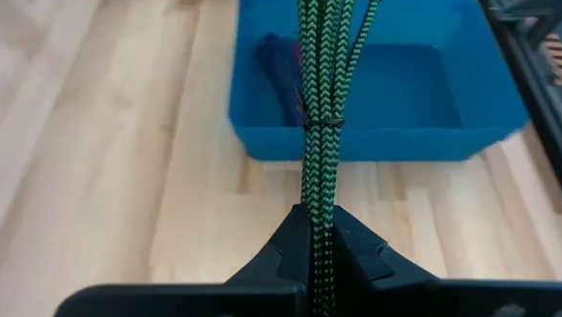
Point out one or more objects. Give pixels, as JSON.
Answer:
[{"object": "dark green braided coiled cable", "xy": [319, 102]}]

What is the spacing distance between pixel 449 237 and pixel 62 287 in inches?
13.29

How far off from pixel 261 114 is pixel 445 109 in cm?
20.5

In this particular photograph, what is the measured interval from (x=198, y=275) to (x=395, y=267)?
0.766ft

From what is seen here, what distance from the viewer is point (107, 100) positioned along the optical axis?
35.3 centimetres

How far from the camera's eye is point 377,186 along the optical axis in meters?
0.303

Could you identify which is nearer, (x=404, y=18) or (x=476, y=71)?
(x=476, y=71)

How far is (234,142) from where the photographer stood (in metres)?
0.327

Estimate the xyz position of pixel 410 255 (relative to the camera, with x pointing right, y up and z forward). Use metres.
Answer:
(0.115, -0.086, 0.272)

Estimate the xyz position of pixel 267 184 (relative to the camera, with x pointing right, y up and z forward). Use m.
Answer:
(-0.012, -0.025, 0.304)

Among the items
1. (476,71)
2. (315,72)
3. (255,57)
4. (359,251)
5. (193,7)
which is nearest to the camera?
(359,251)

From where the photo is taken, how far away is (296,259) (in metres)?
0.067

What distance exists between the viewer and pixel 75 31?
0.405 m

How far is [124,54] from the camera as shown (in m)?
0.386

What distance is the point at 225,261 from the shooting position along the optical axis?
26.9 centimetres

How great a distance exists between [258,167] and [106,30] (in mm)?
281

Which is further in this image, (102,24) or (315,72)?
(102,24)

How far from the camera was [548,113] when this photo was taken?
32.7 centimetres
